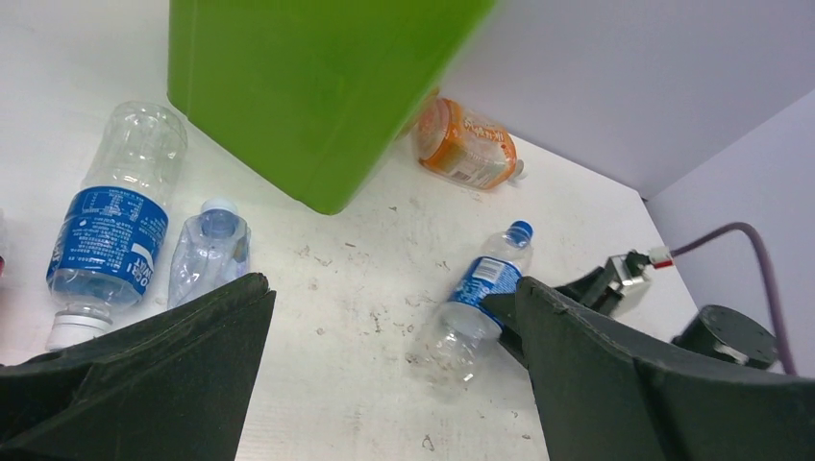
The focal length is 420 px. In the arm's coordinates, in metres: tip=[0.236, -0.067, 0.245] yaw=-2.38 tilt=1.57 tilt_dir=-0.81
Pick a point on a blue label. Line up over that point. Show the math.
Blue label: pixel (114, 226)
Where the gripper would land: (246, 430)
Error right in the picture ≈ -0.131 m
Error up in the picture ≈ 0.105 m
Picture right, in the arm's axes = (cos(yaw), sin(yaw)) = (cos(-2.38), sin(-2.38)) = (-0.724, -0.690)
Picture up, in the arm's axes = (-sin(yaw), cos(yaw)) = (0.690, -0.724)
Move = error right × picture right + error up × picture up = -0.131 × (-0.724, -0.690) + 0.105 × (0.690, -0.724) = (0.167, 0.014) m
New position = tip + move = (0.236, -0.067) + (0.167, 0.014) = (0.403, -0.053) m
Length of the move = √(0.167² + 0.014²) = 0.168 m
Lined up to begin with (within 0.02 m)? 0.168 ≥ 0.02, so no
